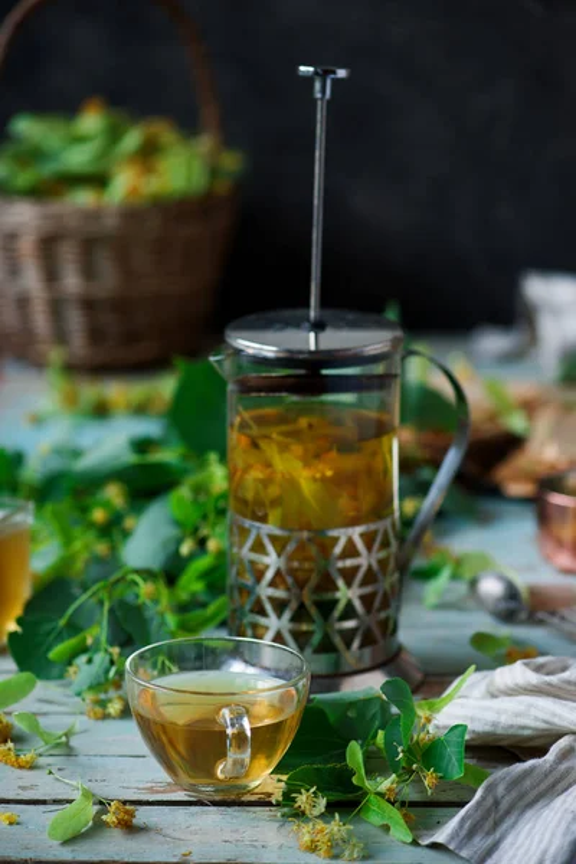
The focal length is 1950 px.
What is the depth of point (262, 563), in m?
0.93
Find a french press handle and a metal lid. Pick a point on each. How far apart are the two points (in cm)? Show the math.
French press handle: at (444, 467), depth ≈ 96.6 cm
Metal lid: at (316, 339), depth ≈ 90.5 cm
Gap in the image plane ≈ 8.8 cm
Depth gap = 96.6 - 90.5 = 6.1 cm
Straight-line distance = √(gap in the image plane² + depth gap²) = √(8.8² + 6.1²) = 10.7 cm
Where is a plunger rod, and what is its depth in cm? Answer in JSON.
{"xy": [318, 179], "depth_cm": 92.2}
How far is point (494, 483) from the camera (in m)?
1.28
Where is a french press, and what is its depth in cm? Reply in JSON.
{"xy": [321, 477], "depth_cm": 90.8}
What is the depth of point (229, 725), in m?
0.81
